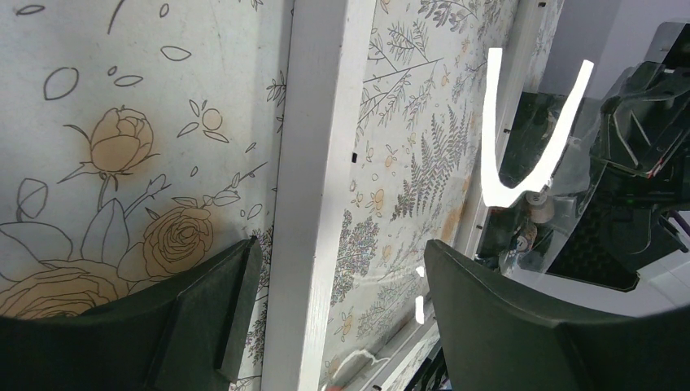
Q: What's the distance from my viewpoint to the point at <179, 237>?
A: The point at <179, 237> sits about 0.122 meters away.
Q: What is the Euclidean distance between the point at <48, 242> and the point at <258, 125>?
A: About 0.075 meters.
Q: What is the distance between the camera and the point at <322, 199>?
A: Its depth is about 0.142 meters.
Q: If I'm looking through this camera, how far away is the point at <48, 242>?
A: 0.091 meters or so.
